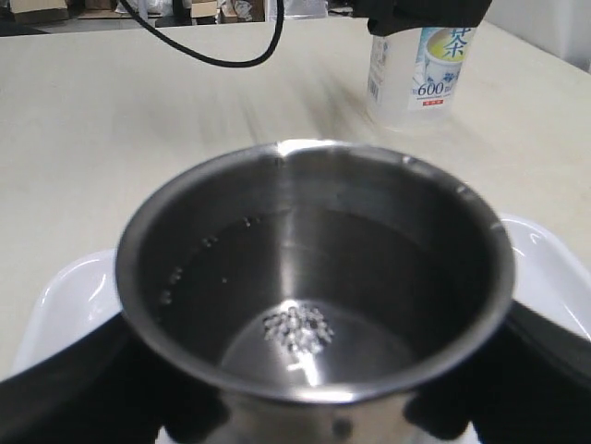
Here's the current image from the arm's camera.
greater camera distance (the spot at pixel column 560, row 90, the spot at pixel column 223, row 247) ... spot at pixel column 560, row 90
depth to the spot at pixel column 264, row 274 (cm) ... 12.8
more distant of the spot at pixel column 19, row 163 / the spot at pixel column 244, row 26 ... spot at pixel column 244, row 26
the spot at pixel column 231, row 216 z-depth (cm) ... 11.8
distance camera to the spot at pixel column 441, row 55 (cm) ... 33.2
range the spot at pixel column 231, row 216 to the spot at pixel column 244, row 26 (cm) ... 52.4
